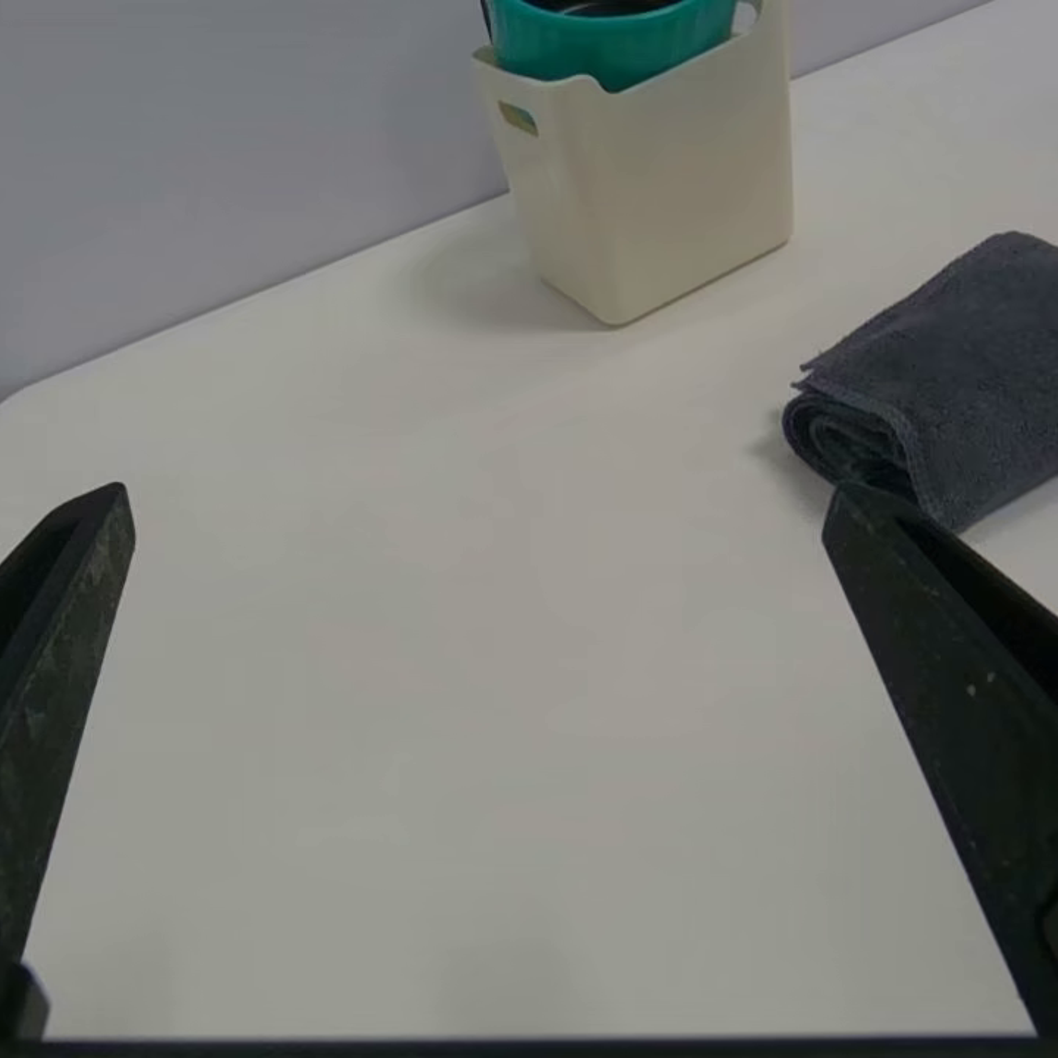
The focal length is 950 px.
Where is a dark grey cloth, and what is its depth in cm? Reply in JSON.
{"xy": [1017, 365], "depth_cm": 29.5}
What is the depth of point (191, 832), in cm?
32.9
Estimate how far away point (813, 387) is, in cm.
33.5
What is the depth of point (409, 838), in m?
0.298
